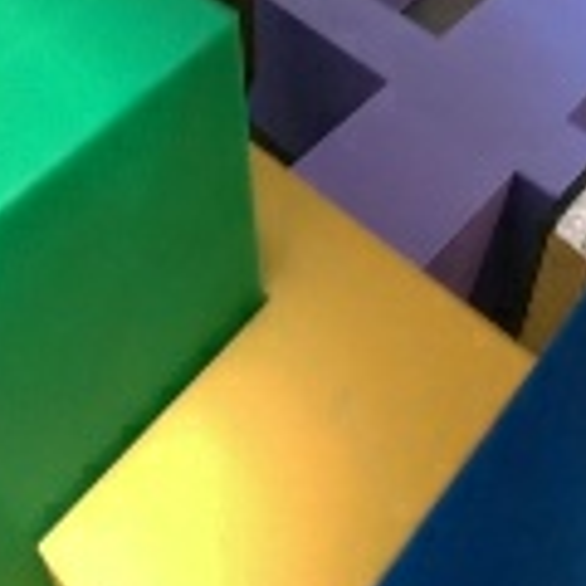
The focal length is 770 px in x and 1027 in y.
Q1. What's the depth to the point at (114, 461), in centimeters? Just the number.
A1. 8.0

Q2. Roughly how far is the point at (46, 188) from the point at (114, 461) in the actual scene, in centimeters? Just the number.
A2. 2.7

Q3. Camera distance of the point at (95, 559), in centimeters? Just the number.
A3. 7.3

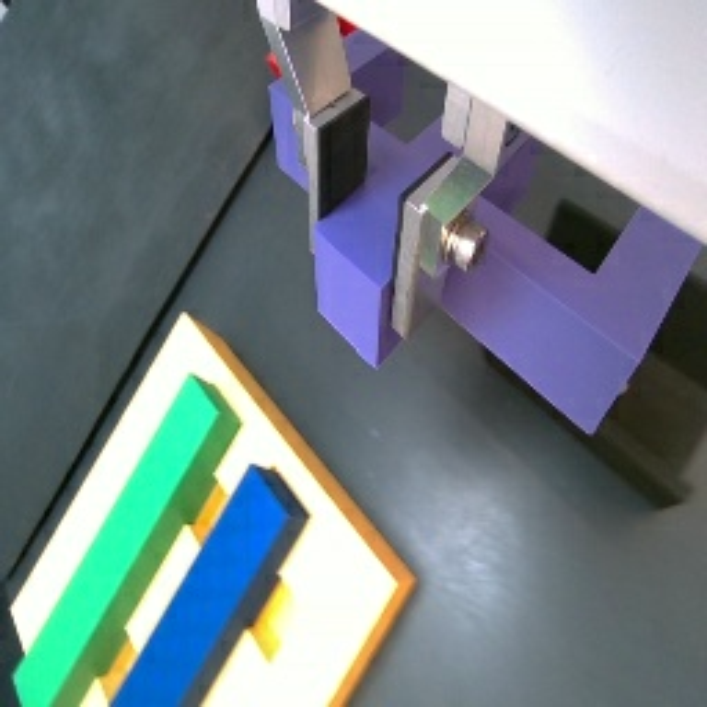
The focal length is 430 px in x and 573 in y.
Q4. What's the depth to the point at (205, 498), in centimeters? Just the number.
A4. 30.8

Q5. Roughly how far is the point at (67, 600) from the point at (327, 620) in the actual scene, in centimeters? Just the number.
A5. 18.5

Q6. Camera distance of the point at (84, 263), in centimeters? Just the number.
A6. 40.1

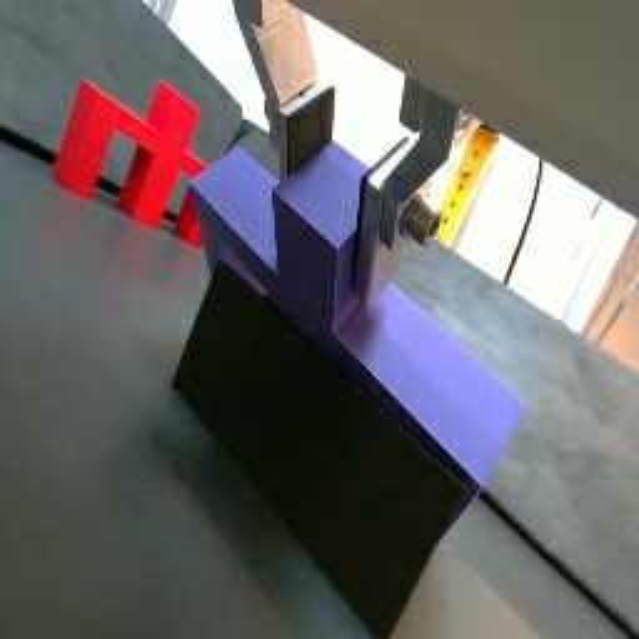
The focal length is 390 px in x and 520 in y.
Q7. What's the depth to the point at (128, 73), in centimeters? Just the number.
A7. 44.3

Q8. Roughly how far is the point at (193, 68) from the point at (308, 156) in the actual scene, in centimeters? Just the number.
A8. 49.3

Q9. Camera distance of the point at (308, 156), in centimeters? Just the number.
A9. 13.9

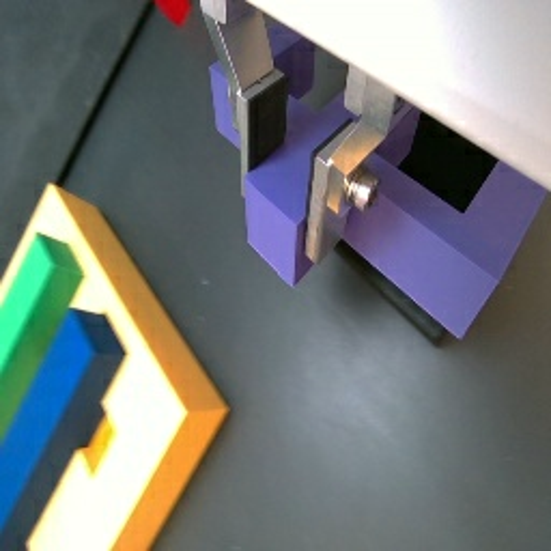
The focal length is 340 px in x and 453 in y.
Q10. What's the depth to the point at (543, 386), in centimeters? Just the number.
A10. 17.9

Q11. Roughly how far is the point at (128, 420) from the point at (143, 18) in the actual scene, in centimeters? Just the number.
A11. 34.3

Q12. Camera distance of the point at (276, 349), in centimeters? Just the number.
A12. 24.8

